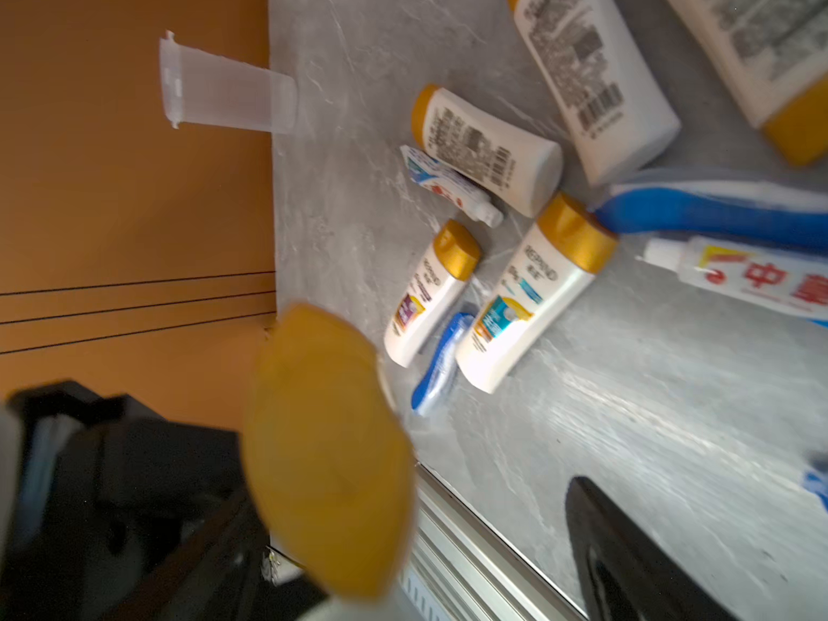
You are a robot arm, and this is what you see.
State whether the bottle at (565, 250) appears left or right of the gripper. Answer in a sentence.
The bottle at (565, 250) lies to the gripper's right.

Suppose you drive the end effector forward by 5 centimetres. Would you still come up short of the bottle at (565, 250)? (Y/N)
Y

